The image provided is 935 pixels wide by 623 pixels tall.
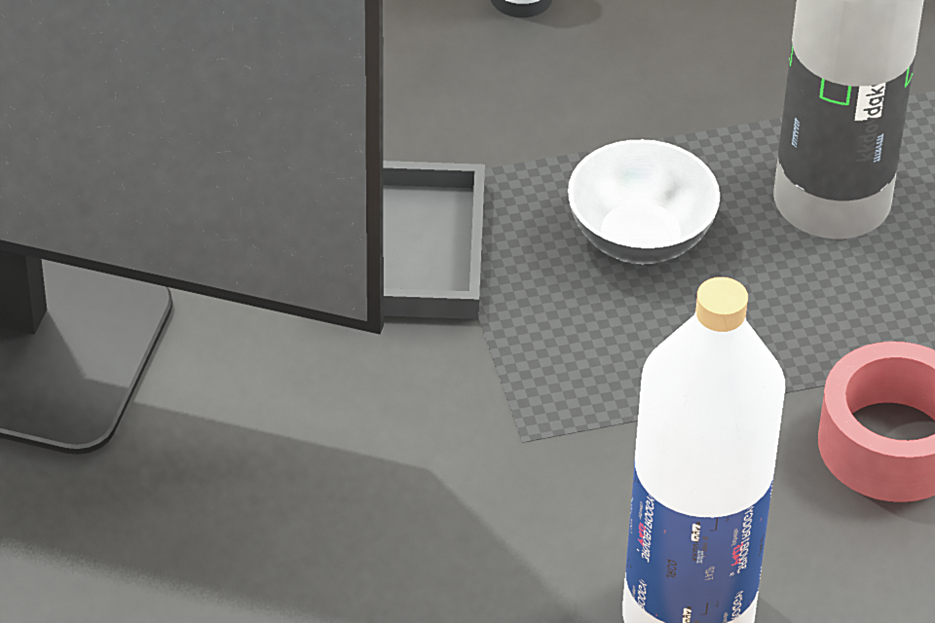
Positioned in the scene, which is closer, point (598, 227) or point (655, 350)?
point (655, 350)

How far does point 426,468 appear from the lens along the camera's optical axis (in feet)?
7.599

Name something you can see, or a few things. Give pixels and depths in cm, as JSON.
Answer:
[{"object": "bottle", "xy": [703, 467], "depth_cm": 205.7}, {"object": "bowl", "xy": [643, 200], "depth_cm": 248.5}]

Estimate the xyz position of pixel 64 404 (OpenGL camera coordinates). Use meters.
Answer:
(-0.280, -0.065, -2.337)

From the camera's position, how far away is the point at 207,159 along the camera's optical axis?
85.92 inches

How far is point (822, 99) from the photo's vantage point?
2.375 m

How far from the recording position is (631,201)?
2.485m

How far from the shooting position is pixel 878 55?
233.6 cm

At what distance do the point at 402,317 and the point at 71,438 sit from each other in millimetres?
259

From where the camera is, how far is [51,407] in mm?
2335

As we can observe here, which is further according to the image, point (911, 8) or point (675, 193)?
point (675, 193)

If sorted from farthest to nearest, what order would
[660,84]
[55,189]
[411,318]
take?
[660,84]
[411,318]
[55,189]

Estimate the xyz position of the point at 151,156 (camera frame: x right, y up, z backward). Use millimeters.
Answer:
(-207, 102, -2195)

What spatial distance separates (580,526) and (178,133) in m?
0.388

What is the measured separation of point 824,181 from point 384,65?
0.372 metres

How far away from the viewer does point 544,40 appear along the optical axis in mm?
2610

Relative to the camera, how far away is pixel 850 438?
2.278m

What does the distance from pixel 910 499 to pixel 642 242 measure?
296 millimetres
